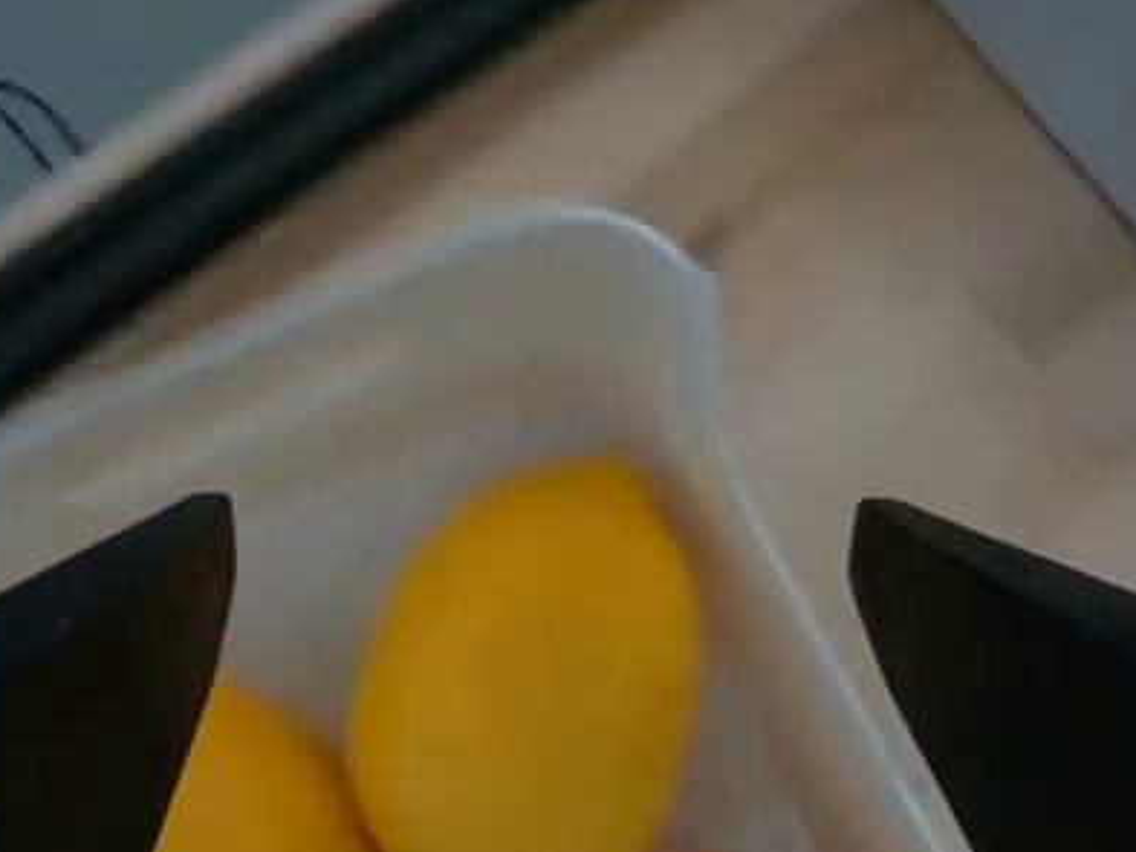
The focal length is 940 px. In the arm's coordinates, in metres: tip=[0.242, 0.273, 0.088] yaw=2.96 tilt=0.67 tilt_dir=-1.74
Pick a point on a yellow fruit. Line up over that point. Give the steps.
Yellow fruit: at (530, 683)
Spot straight below the gripper: (544, 585)
Error right in the image ~ -0.002 m
Error up in the image ~ -0.015 m
Image right, in the arm's axes = (cos(yaw), sin(yaw)) = (cos(2.96), sin(2.96)) = (-0.984, 0.181)
Image up, in the arm's axes = (-sin(yaw), cos(yaw)) = (-0.181, -0.984)
Move = error right * image right + error up * image up = -0.002 * (-0.984, 0.181) + (-0.015) * (-0.181, -0.984) = (0.005, 0.014) m
Goal = tip + move = (0.242, 0.273) + (0.005, 0.014) = (0.247, 0.287) m
Distance to move = sqrt(0.005**2 + 0.014**2) = 0.015 m
Lined up before moving (within 0.02 m)? 0.015 < 0.02, so yes
